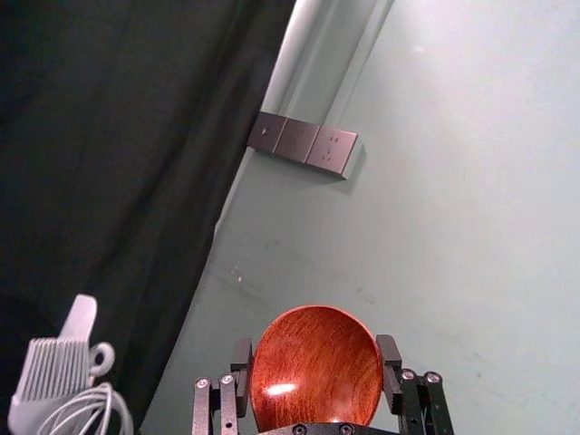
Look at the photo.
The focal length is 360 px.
the spot at pixel (352,40) / the spot at pixel (463,41) distance (cm) ... 23.1
the spot at pixel (420,194) z distance from camera (cm) ... 65.3
the spot at pixel (120,218) observed depth (cm) ... 76.9
depth of the spot at pixel (398,220) (cm) ... 66.6
the spot at pixel (179,109) or the spot at pixel (463,41) in front ... spot at pixel (463,41)
the spot at pixel (352,40) depth from viewpoint (cm) ... 78.0
estimated depth of the spot at pixel (256,24) (cm) ... 79.2
the spot at pixel (398,220) ↔ the spot at pixel (120,218) distance (cm) ... 57.8
